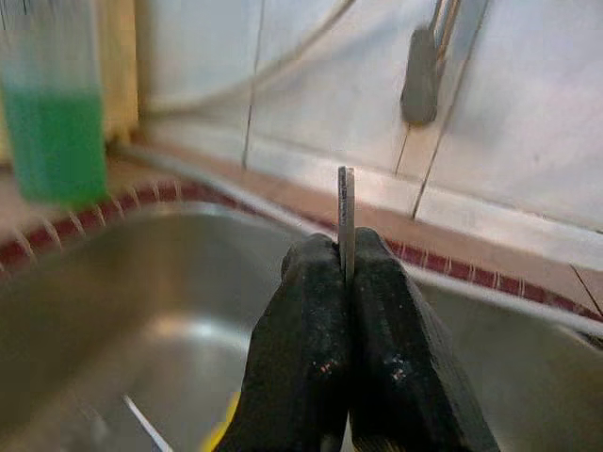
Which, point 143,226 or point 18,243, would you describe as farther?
point 143,226

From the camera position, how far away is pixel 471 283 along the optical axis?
29.1 cm

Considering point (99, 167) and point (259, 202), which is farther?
point (259, 202)

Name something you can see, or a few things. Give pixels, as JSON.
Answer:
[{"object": "thin grey metal stick", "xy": [347, 201]}]

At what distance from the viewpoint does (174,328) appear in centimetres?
35.7

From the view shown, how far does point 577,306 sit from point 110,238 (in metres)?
0.36

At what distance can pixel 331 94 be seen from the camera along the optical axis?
1.190 feet

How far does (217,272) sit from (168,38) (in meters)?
0.25

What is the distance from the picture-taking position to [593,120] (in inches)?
12.12

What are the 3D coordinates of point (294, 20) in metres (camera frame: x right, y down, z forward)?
(-0.005, -0.189, 0.348)

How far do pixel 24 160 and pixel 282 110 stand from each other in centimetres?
22.3

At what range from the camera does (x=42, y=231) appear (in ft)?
0.83

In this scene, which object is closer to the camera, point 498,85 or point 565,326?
point 565,326

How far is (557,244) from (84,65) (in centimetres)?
41.2

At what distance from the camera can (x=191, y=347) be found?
35.7cm

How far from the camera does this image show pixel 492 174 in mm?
345

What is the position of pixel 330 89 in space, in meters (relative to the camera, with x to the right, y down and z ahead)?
(0.029, -0.128, 0.361)

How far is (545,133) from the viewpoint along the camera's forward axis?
0.32m
